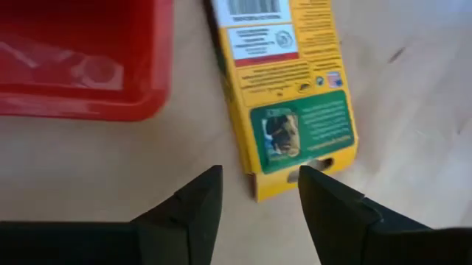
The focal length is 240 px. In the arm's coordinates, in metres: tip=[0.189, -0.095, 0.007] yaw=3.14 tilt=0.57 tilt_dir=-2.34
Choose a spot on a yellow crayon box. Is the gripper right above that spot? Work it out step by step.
Yellow crayon box: pixel (276, 41)
Spot straight below the gripper: (249, 173)
Gap right in the picture ≈ 0.013 m
Gap up in the picture ≈ 0.068 m
Picture right, in the arm's axes = (cos(yaw), sin(yaw)) = (cos(3.14), sin(3.14)) = (-1.000, 0.002)
Picture up, in the arm's axes = (-sin(yaw), cos(yaw)) = (-0.002, -1.000)
Move = gap right × picture right + gap up × picture up = 0.013 × (-1.000, 0.002) + 0.068 × (-0.002, -1.000) = (-0.013, -0.068) m
Target = tip + move = (0.189, -0.095) + (-0.013, -0.068) = (0.176, -0.163) m
Length of the move = √((-0.013)² + (-0.068)²) = 0.069 m
Lined up (within 0.02 m)? 0.069 ≥ 0.02, so no
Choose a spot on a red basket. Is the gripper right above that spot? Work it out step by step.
Red basket: pixel (85, 48)
Spot straight below the gripper: (249, 173)
Gap right in the picture ≈ -0.073 m
Gap up in the picture ≈ 0.056 m
Picture right, in the arm's axes = (cos(yaw), sin(yaw)) = (cos(3.14), sin(3.14)) = (-1.000, 0.002)
Picture up, in the arm's axes = (-sin(yaw), cos(yaw)) = (-0.002, -1.000)
Move = gap right × picture right + gap up × picture up = -0.073 × (-1.000, 0.002) + 0.056 × (-0.002, -1.000) = (0.073, -0.056) m
Target = tip + move = (0.189, -0.095) + (0.073, -0.056) = (0.262, -0.151) m
Length of the move = √(0.073² + (-0.056)²) = 0.092 m
Lined up (within 0.02 m)? 0.092 ≥ 0.02, so no
